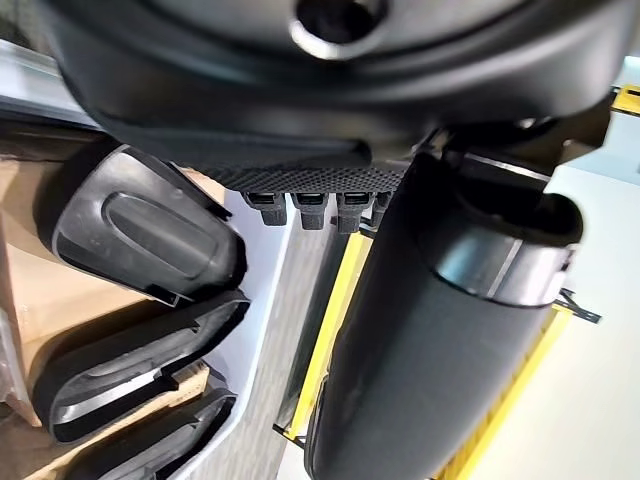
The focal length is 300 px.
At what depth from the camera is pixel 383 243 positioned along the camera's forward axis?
68 mm

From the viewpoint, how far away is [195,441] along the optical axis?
503 mm

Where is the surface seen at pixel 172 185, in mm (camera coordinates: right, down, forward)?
(-174, -72, 322)

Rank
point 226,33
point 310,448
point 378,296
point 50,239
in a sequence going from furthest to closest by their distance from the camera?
point 50,239 > point 310,448 > point 378,296 > point 226,33

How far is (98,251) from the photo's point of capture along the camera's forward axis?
293 mm

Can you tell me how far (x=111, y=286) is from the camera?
345 mm

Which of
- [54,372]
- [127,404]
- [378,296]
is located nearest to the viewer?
[378,296]

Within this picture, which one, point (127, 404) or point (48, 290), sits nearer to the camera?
point (48, 290)

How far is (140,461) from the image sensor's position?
1.245 ft

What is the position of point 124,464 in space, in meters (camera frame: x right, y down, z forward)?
(-0.250, 0.248, 0.355)

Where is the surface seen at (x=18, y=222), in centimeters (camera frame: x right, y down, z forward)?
(-27.1, -2.7, 25.4)

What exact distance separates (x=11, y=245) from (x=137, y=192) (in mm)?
108

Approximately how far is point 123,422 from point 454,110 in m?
0.506

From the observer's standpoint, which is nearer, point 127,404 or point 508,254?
point 508,254

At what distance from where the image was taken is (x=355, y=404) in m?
0.079

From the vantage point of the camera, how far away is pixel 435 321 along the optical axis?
63mm

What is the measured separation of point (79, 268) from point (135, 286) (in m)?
0.074

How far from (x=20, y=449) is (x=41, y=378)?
3.55 inches

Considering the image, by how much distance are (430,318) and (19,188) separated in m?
0.349

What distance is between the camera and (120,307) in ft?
1.199

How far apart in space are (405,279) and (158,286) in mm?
396

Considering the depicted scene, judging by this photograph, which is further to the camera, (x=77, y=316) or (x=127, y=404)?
(x=127, y=404)

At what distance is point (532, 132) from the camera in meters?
0.053
